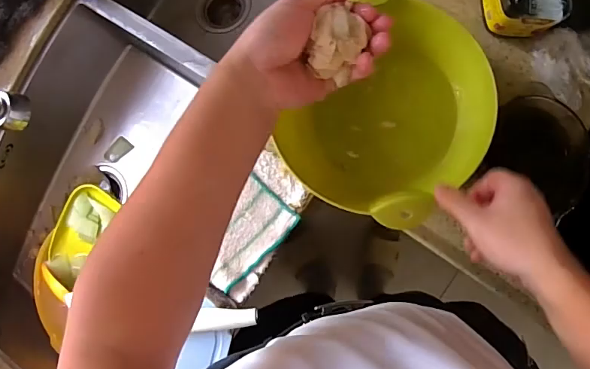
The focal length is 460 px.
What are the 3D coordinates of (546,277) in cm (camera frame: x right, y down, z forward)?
(19.5, 7.0, 31.6)

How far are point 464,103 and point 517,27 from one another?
124 millimetres

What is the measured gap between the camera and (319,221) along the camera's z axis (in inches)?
53.77

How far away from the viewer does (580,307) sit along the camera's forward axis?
295 mm

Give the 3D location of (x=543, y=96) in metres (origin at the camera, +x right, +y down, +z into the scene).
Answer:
(0.288, -0.111, 0.483)

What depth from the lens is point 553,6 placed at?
0.497m

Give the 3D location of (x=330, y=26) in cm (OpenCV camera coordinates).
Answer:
(2.5, -12.5, 35.1)

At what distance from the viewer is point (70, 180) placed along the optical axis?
820 mm

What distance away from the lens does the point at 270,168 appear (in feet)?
1.856

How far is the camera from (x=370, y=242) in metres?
1.320

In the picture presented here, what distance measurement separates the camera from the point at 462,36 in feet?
1.525

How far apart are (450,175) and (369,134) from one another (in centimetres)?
11.0

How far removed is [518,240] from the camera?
1.090 feet

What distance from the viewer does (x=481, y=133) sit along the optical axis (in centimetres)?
46.8
